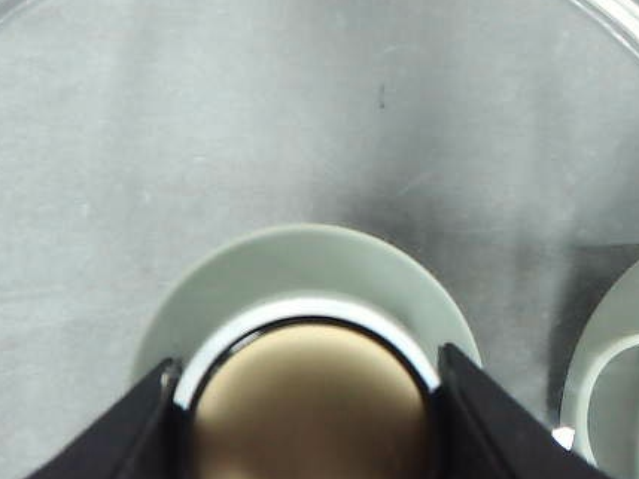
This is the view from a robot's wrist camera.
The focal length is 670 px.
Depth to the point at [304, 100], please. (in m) 0.424 meters from the camera.
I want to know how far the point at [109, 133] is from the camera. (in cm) Close to 42.0 centimeters.
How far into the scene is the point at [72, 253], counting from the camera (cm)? 40.9 centimeters, roughly.
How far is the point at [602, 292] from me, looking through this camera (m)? Maybe 0.406 meters.
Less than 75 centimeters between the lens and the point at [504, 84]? Yes.
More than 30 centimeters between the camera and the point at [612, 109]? Yes.
